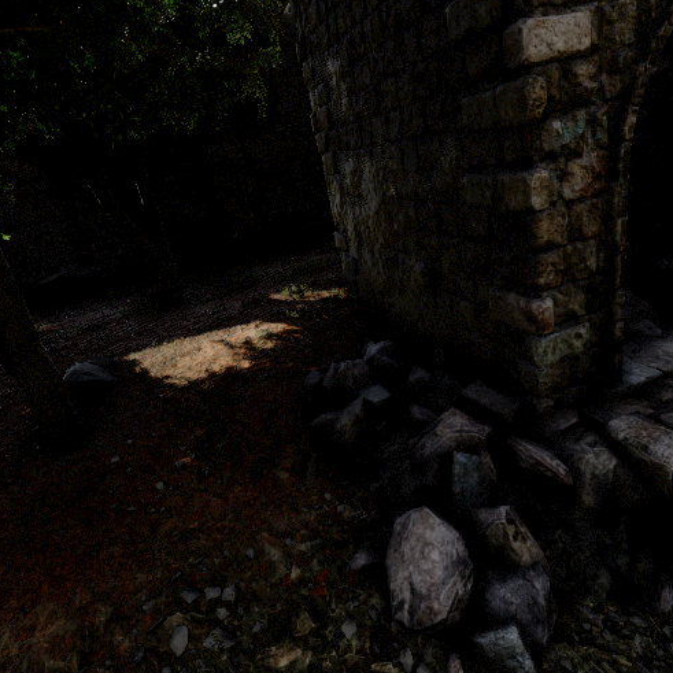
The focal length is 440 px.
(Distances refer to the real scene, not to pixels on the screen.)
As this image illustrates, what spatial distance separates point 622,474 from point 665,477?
1.07 feet

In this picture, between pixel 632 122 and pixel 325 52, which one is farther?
pixel 325 52

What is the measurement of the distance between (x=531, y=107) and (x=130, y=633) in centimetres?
583

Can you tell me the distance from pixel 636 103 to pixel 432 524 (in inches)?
173

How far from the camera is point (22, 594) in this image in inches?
164

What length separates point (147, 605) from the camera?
410cm

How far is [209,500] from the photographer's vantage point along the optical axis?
16.5ft

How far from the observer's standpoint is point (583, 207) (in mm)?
4437

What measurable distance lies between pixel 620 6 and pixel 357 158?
4237mm

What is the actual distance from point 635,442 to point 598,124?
309cm

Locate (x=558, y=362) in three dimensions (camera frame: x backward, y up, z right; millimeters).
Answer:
(-5001, -262, 2378)

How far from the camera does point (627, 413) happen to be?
199 inches

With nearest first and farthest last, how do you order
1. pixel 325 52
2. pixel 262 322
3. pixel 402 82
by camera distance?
pixel 402 82
pixel 325 52
pixel 262 322

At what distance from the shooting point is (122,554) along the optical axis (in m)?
4.51

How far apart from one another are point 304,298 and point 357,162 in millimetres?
4057

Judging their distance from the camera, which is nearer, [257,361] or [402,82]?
[402,82]

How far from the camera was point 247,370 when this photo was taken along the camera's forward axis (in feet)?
24.4

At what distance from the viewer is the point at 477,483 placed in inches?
187

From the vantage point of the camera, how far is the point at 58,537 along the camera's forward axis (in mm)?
4656

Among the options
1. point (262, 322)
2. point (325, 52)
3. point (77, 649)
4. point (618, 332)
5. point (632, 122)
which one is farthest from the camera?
point (262, 322)

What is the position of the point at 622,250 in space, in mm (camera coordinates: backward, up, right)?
(-4774, 917, 2948)

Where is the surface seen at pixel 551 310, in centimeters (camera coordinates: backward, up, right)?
(-466, 28, 217)

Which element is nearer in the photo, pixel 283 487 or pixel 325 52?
pixel 283 487
